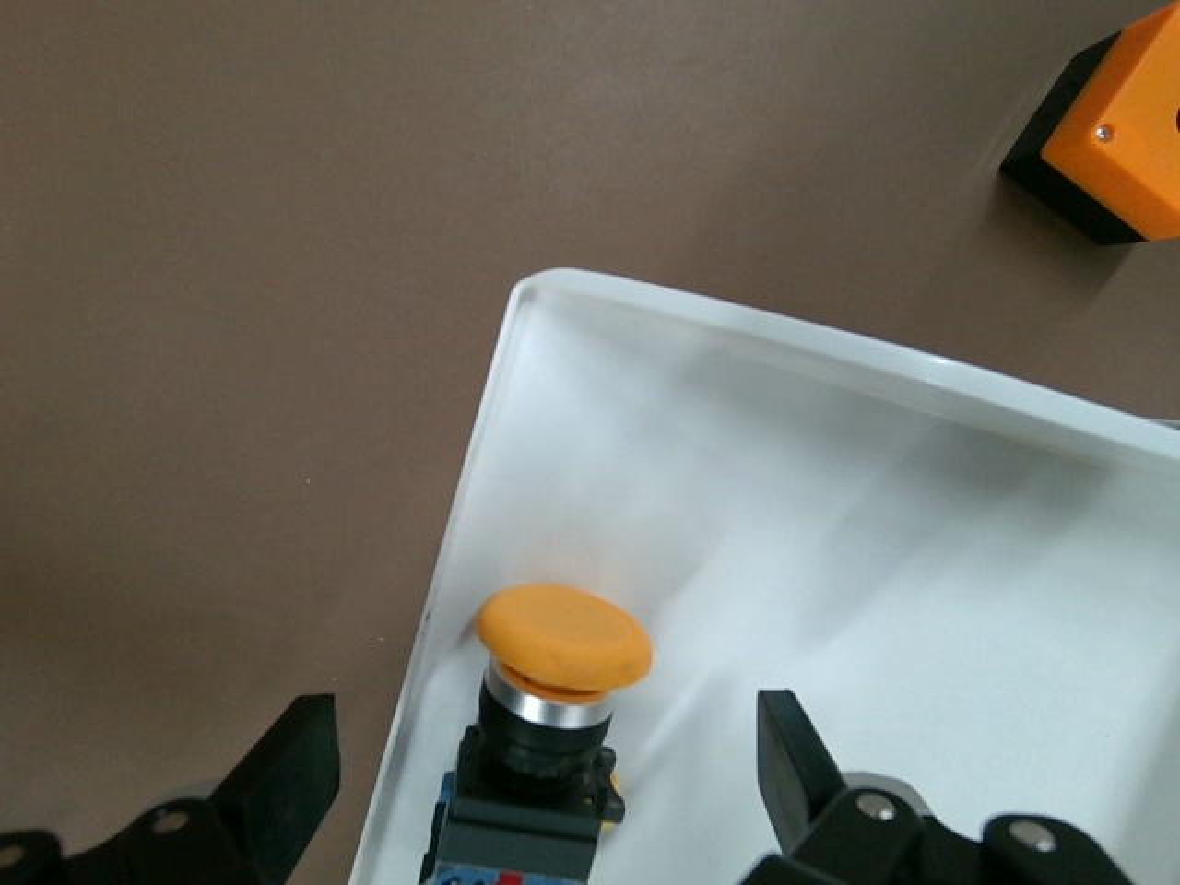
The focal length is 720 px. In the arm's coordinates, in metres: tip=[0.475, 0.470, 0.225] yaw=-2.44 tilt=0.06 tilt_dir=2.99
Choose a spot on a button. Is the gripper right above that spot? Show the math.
Button: pixel (554, 694)
Where the gripper would land: (547, 705)
Offset right in the image ≈ 0.002 m
Offset up in the image ≈ 0.010 m
Image right, in the arm's axes = (cos(yaw), sin(yaw)) = (cos(-2.44), sin(-2.44)) = (-0.764, -0.645)
Image up, in the arm's axes = (-sin(yaw), cos(yaw)) = (0.645, -0.764)
Move = offset right × image right + offset up × image up = 0.002 × (-0.764, -0.645) + 0.010 × (0.645, -0.764) = (0.005, -0.009) m
New position = tip + move = (0.475, 0.470) + (0.005, -0.009) = (0.480, 0.461) m
Length of the move = √(0.005² + (-0.009)²) = 0.010 m
Lined up (within 0.02 m)? 0.010 < 0.02, so yes
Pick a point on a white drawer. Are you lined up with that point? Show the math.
White drawer: pixel (885, 552)
Where the gripper would land: (547, 705)
Offset right in the image ≈ 0.083 m
Offset up in the image ≈ 0.031 m
Image right, in the arm's axes = (cos(yaw), sin(yaw)) = (cos(-2.44), sin(-2.44)) = (-0.764, -0.645)
Image up, in the arm's axes = (-sin(yaw), cos(yaw)) = (0.645, -0.764)
Move = offset right × image right + offset up × image up = 0.083 × (-0.764, -0.645) + 0.031 × (0.645, -0.764) = (-0.043, -0.077) m
New position = tip + move = (0.475, 0.470) + (-0.043, -0.077) = (0.432, 0.393) m
Length of the move = √((-0.043)² + (-0.077)²) = 0.088 m
Lined up (within 0.02 m)? 0.088 ≥ 0.02, so no
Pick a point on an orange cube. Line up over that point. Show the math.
Orange cube: pixel (1114, 137)
Where the gripper would land: (547, 705)
Offset right in the image ≈ 0.253 m
Offset up in the image ≈ 0.166 m
Image right, in the arm's axes = (cos(yaw), sin(yaw)) = (cos(-2.44), sin(-2.44)) = (-0.764, -0.645)
Image up, in the arm's axes = (-sin(yaw), cos(yaw)) = (0.645, -0.764)
Move = offset right × image right + offset up × image up = 0.253 × (-0.764, -0.645) + 0.166 × (0.645, -0.764) = (-0.086, -0.290) m
New position = tip + move = (0.475, 0.470) + (-0.086, -0.290) = (0.389, 0.180) m
Length of the move = √((-0.086)² + (-0.290)²) = 0.302 m
Lined up already (within 0.02 m)? 0.302 ≥ 0.02, so no
